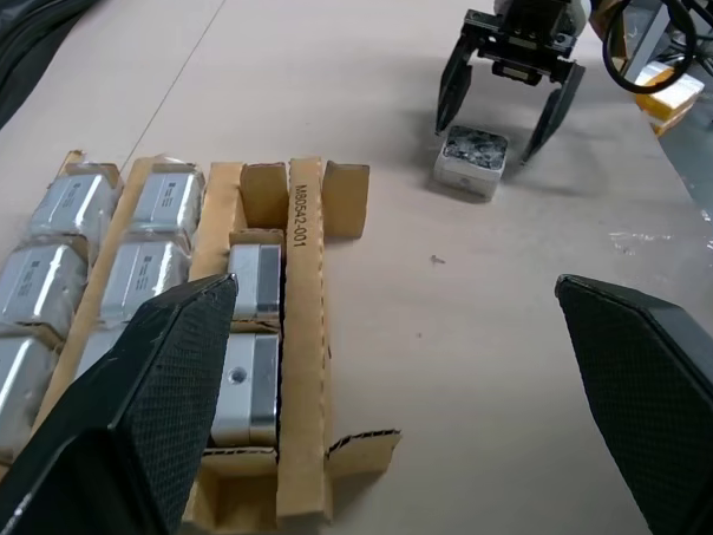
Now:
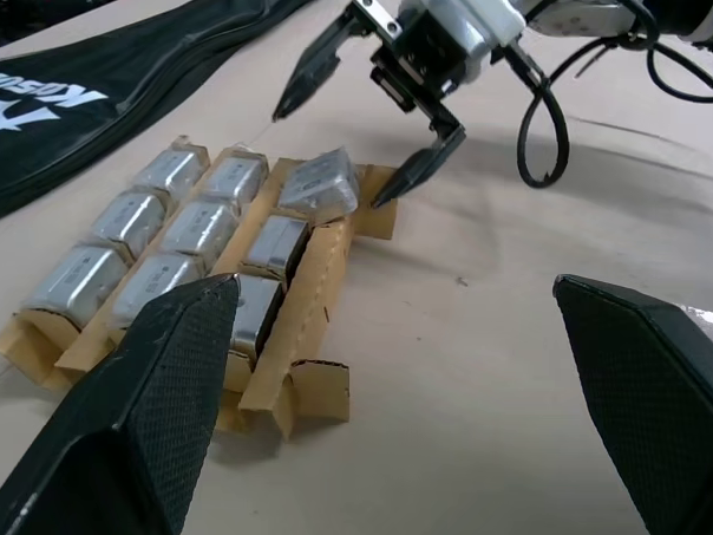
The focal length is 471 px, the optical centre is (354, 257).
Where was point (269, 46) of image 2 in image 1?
[116, 15]
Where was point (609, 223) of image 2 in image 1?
[550, 167]
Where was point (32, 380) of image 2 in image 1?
out of view
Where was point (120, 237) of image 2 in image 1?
[36, 317]
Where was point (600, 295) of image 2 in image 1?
on the gripper
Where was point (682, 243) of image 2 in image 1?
[616, 174]
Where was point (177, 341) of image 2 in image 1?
on the gripper
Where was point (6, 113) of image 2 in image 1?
out of view
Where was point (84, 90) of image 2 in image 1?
out of view
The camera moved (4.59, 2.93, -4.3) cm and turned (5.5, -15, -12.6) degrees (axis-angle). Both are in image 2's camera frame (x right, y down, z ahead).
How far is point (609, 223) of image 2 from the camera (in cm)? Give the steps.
In image 1: (550, 167)
Lens distortion: small
With the camera's turn undone = (550, 167) rotated by (-5.5, 15, 12.6) degrees = (726, 269)
Disparity in x = 726 - 609 = 117 px
Pixels from centre = 726 - 354 = 372 px
Depth = (focal length · move right - pixels from centre · move ahead) / disparity = (471 · 4.59 - 372 · (-4.3)) / 117 = (2161.89 - (-1599.6)) / 117 = 3761.49 / 117 = 32.1 cm
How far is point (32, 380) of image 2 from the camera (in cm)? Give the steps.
In image 1: out of view, so can't triangulate
Estimated depth ≈ 22.4 cm
